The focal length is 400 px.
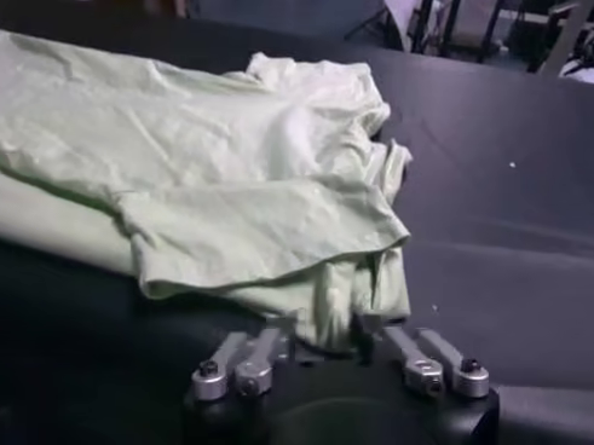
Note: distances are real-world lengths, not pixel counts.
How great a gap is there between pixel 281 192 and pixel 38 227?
16.3 centimetres

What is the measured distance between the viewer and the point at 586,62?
1.679 m

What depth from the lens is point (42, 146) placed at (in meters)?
0.332

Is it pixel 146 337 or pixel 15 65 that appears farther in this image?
pixel 15 65

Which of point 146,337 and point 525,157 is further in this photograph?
point 525,157

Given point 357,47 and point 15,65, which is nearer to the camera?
point 15,65

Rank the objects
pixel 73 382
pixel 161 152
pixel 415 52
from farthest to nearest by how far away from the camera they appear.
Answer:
pixel 415 52, pixel 161 152, pixel 73 382

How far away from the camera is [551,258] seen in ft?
0.982

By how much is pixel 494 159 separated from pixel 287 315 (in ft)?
0.945

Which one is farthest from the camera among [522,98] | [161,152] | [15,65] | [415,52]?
[415,52]

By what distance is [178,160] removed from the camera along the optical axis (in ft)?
1.141

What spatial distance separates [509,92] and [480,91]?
1.68 inches

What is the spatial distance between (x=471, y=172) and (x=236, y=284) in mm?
266

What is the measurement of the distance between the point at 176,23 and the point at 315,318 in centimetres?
60.2

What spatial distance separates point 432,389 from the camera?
5.79 inches

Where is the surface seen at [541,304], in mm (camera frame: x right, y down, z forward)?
(167, 56, 265)

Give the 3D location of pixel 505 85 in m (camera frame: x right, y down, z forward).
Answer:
(0.300, -0.197, 0.564)

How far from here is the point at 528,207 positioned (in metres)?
0.348

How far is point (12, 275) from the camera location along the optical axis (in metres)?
0.259

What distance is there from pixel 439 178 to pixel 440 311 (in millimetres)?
160

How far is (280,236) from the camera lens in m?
0.268

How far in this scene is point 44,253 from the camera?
0.271m

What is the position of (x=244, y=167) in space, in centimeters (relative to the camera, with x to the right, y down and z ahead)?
(-4.5, -4.8, 34.9)
